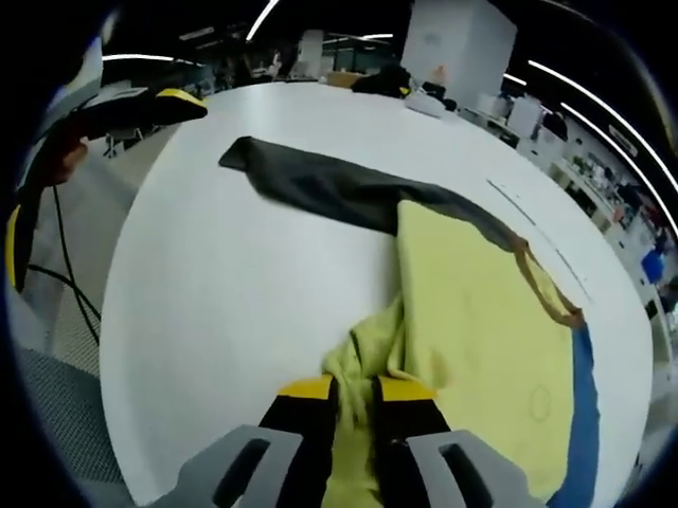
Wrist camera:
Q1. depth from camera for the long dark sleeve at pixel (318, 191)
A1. 22.8 cm

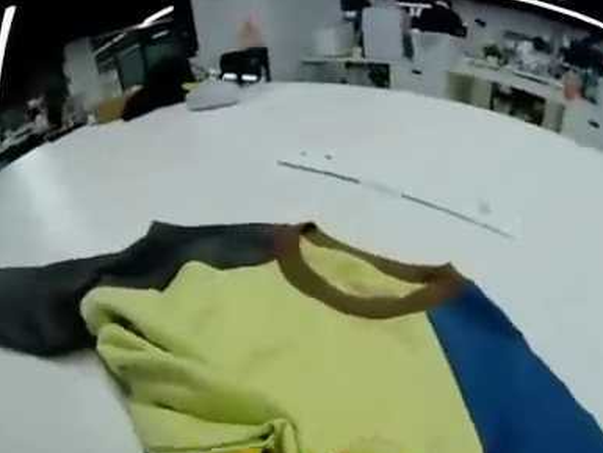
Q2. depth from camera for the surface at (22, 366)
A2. 18.2 cm

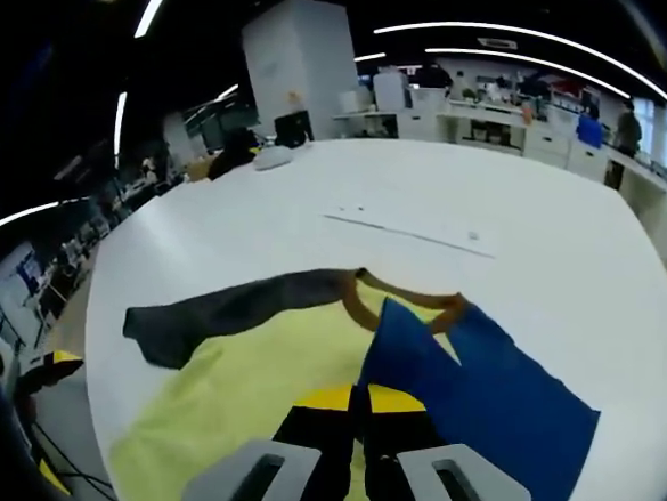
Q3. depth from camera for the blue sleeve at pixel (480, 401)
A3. 14.0 cm

